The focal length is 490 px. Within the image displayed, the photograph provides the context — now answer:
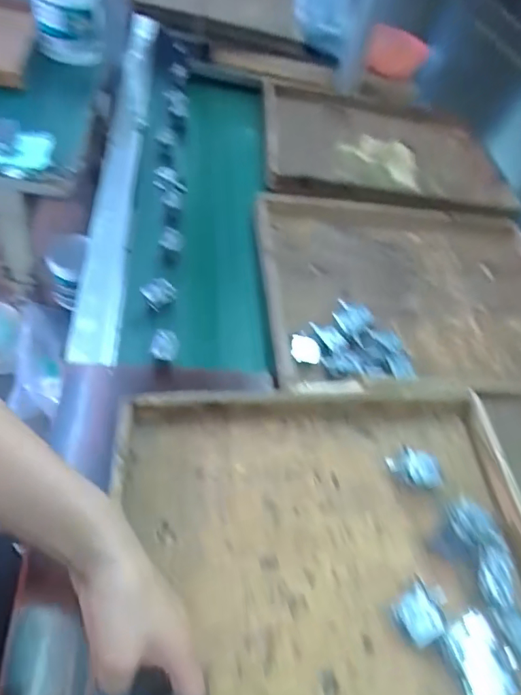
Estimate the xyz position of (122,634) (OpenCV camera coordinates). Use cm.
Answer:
(-9.0, 18.7, 31.8)

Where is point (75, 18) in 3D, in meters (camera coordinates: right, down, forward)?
(-0.341, -0.607, 0.900)

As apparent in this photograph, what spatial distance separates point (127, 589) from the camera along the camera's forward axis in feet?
1.08

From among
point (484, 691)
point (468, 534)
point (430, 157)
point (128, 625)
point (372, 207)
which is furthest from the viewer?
point (430, 157)

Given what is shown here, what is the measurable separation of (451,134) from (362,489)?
856 mm

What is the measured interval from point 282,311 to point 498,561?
1.214ft

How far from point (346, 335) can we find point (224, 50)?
70.1 cm

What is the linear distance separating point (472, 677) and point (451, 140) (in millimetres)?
992

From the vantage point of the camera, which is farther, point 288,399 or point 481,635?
point 288,399

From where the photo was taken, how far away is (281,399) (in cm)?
54.1

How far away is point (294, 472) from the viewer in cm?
50.6

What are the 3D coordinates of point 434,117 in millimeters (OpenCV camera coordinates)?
(362, -476, 1012)

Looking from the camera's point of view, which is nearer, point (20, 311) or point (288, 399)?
point (288, 399)

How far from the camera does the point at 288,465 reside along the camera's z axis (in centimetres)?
50.7

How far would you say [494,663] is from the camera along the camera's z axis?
390 mm

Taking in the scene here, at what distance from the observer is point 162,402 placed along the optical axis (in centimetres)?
53.1

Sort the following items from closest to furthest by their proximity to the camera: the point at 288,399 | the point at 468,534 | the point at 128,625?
the point at 128,625 < the point at 468,534 < the point at 288,399

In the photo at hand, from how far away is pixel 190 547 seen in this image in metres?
0.46

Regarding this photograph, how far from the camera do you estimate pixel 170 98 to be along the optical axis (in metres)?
0.92

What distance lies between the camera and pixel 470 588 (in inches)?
17.75

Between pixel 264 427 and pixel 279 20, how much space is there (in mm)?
1056

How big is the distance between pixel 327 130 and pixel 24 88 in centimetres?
54.3

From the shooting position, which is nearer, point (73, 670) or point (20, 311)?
point (73, 670)
